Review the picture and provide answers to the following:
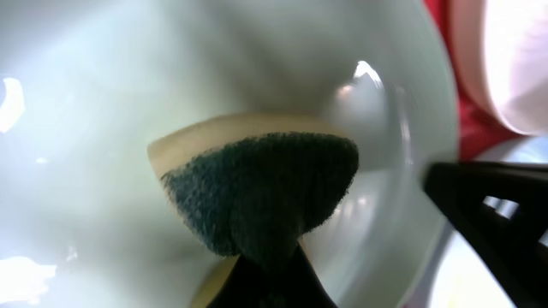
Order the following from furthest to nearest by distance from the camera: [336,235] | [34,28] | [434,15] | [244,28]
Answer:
[336,235] > [434,15] > [244,28] > [34,28]

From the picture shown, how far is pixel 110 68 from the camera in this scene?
0.246 feet

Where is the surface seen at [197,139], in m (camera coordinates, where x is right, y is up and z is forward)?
(-0.024, 0.005, 0.087)

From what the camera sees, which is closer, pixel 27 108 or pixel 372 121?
pixel 27 108

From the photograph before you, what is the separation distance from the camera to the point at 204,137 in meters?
0.088

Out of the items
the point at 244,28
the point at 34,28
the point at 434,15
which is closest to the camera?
the point at 34,28

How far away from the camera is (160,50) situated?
0.258ft

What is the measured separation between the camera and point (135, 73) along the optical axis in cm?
7.8

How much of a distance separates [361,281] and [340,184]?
0.086 meters

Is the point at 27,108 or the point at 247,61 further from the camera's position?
the point at 247,61

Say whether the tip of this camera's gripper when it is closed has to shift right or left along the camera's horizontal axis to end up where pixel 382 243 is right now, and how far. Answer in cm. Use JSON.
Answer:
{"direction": "right", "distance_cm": 5.6}

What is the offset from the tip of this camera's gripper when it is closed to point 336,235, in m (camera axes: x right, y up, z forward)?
(0.030, -0.004, 0.033)

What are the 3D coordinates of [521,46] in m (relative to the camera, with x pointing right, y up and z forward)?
(0.136, 0.060, 0.152)

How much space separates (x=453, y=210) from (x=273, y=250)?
0.082 m

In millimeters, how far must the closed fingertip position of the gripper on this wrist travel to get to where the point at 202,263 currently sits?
28

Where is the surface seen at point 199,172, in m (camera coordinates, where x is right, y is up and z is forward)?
(-0.020, -0.005, 0.075)

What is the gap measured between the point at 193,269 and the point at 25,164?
2.41 inches

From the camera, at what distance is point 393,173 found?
0.132 meters

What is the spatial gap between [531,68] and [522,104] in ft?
0.082

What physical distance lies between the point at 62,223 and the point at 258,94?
0.232 feet

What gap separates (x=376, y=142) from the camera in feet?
0.404

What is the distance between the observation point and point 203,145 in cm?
8.6

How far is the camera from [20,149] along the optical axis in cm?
7.1

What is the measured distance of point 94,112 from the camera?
7.6cm

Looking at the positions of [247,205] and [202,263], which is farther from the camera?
[202,263]

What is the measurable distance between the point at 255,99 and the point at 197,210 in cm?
4.1

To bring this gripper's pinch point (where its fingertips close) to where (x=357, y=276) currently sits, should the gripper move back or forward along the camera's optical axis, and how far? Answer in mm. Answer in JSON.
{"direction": "forward", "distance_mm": 46}
